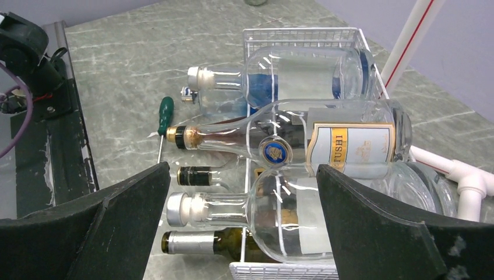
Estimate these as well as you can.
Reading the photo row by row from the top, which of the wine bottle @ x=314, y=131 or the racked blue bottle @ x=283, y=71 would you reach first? The racked blue bottle
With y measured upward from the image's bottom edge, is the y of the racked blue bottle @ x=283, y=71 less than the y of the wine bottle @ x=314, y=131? No
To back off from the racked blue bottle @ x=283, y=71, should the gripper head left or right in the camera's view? Left
